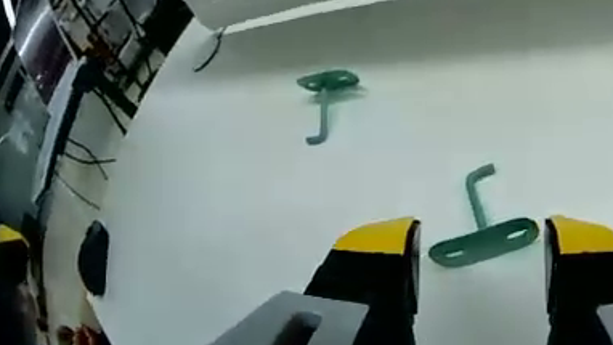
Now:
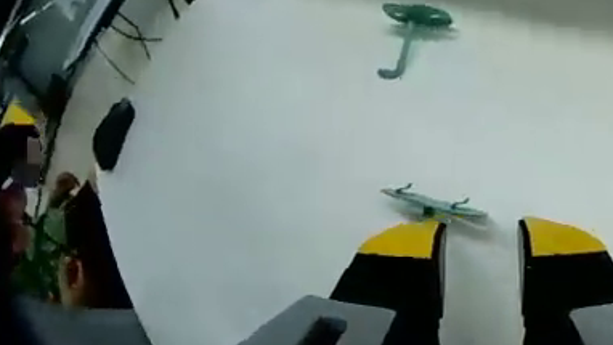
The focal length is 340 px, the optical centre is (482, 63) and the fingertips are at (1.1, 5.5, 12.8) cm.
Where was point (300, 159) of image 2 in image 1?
[260, 234]
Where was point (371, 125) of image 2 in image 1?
[311, 189]
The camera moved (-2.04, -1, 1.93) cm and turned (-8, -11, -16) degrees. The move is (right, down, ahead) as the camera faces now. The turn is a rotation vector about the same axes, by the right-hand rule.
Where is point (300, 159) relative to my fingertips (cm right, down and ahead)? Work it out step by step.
Match in image 1: (260, 234)
Lens distortion: too large to triangulate
Depth: about 16.8 cm
Right of the camera: about -10.3 cm
Down from the camera: about 5.5 cm
Offset = (right, down, depth) - fingertips = (-10.3, 5.5, 16.8) - (1.1, 5.5, 12.8) = (-11.4, 0.0, 4.0) cm
Between the fingers? no
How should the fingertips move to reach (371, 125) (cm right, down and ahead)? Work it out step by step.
Match in image 1: (311, 189)
Lens distortion: too large to triangulate
Depth: about 17.3 cm
Right of the camera: about -5.9 cm
Down from the camera: about 3.4 cm
Offset = (right, down, depth) - fingertips = (-5.9, 3.4, 17.3) - (1.1, 5.5, 12.8) = (-7.0, -2.1, 4.5) cm
Between the fingers? no
